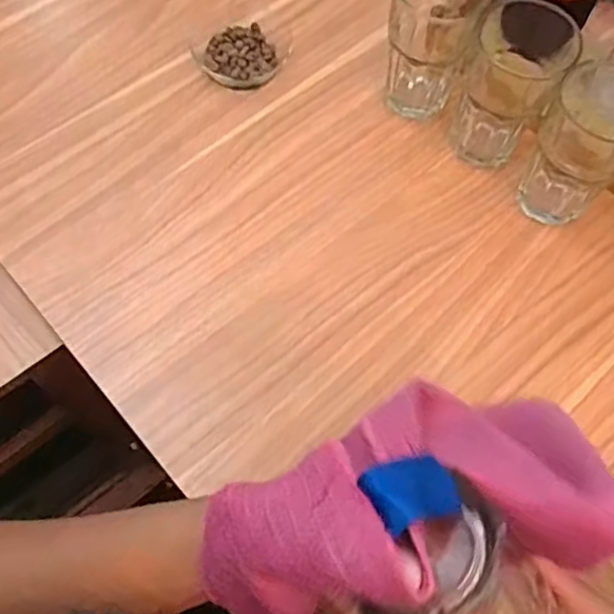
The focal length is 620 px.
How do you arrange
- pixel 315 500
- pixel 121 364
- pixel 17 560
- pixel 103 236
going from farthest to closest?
pixel 103 236 > pixel 121 364 > pixel 17 560 > pixel 315 500

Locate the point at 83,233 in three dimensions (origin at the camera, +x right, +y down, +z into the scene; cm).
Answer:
(-20.6, -6.7, 58.0)

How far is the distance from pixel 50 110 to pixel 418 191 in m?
0.375

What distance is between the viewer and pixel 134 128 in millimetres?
631

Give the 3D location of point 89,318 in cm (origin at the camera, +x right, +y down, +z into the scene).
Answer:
(-18.9, 1.0, 53.9)

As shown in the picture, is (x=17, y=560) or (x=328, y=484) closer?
(x=328, y=484)

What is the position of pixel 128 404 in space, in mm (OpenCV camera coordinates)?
(-147, 80, 505)

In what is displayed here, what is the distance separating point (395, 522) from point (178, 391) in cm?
33.4

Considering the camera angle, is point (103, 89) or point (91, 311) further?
point (103, 89)

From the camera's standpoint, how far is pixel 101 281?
21.92 inches

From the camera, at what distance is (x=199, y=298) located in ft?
1.820

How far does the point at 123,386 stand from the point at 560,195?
0.430m

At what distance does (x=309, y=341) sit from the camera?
539mm

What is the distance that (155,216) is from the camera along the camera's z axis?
0.582m

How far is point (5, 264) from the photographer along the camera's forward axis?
56.2 centimetres

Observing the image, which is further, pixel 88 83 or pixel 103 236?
pixel 88 83

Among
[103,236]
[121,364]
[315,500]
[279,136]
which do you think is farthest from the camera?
[279,136]

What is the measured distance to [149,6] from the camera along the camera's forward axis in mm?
705

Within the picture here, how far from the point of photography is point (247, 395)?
519 mm

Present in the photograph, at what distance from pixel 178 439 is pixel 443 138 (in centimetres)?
39.3

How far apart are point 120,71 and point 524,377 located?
501mm

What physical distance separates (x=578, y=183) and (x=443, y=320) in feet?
0.544

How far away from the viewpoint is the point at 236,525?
0.809 ft
